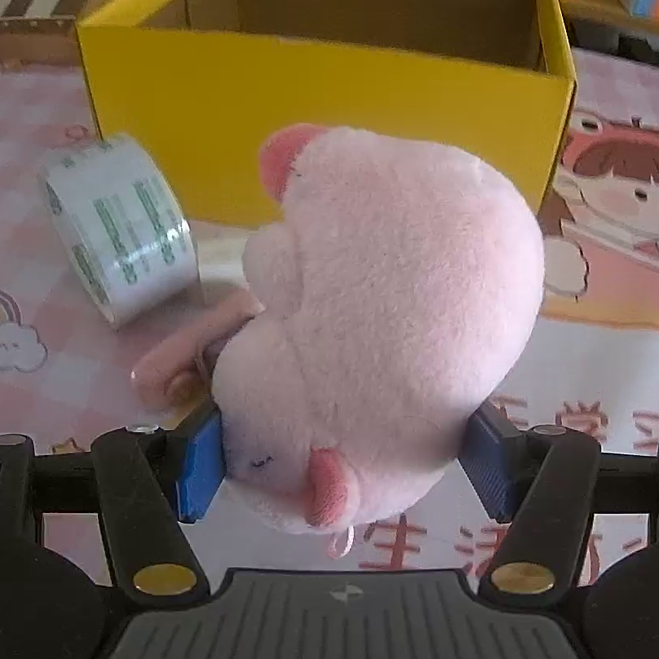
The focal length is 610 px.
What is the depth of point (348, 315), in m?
0.123
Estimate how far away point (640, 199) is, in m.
0.368
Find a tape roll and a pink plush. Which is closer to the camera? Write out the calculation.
Tape roll: at (117, 227), depth ≈ 23.2 cm
Pink plush: at (387, 318), depth ≈ 12.1 cm
Compare the depths: 12.1 < 23.2
Closer to the camera: pink plush
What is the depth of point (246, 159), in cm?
30.0
